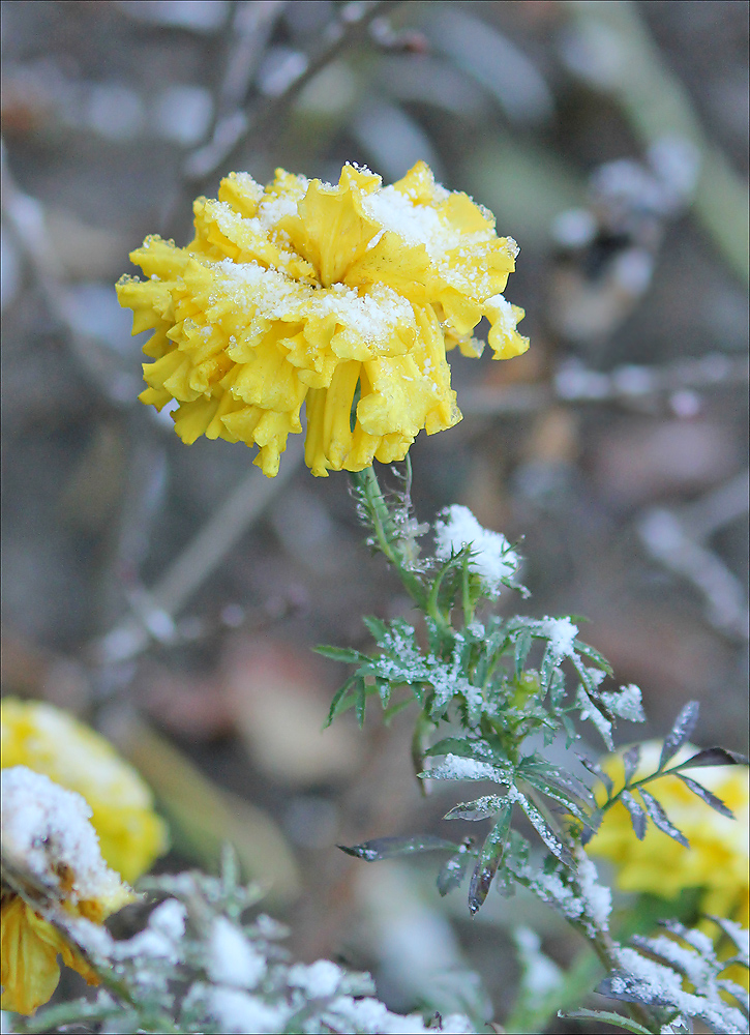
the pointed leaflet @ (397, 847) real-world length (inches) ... 0.8
